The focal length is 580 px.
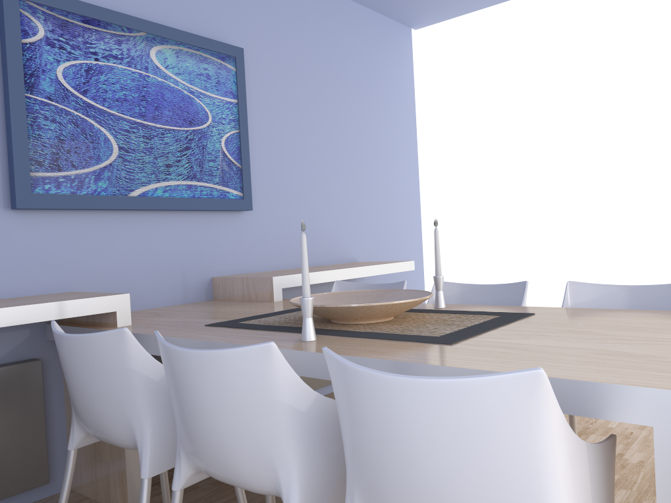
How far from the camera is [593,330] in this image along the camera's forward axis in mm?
1577

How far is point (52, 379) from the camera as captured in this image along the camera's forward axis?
2.45 metres

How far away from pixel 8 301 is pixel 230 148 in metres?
1.39

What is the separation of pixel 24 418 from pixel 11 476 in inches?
8.5

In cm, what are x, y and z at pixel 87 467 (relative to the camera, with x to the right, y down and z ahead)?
(-102, 89, 240)

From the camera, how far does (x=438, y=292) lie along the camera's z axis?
225 centimetres

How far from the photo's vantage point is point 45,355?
244 cm

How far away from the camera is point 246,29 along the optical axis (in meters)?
3.37

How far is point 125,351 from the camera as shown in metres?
1.62

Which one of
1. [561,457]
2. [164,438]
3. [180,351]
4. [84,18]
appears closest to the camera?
[561,457]

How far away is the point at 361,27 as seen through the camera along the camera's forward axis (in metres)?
4.24

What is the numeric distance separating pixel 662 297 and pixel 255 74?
2417 mm

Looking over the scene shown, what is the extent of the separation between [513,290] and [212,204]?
1.57m

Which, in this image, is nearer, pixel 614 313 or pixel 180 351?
pixel 180 351

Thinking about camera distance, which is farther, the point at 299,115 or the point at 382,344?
the point at 299,115

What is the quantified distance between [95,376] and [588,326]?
141cm

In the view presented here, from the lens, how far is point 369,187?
425cm

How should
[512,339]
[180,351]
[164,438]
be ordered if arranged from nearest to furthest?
1. [180,351]
2. [512,339]
3. [164,438]

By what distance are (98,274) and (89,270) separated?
5 cm

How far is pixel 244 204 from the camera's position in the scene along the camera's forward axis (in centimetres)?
322

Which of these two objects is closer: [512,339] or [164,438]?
[512,339]

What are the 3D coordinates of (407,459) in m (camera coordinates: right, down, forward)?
(0.12, 0.35, 0.99)

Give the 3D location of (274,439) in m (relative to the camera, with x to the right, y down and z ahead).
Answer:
(-0.13, 0.41, 1.28)
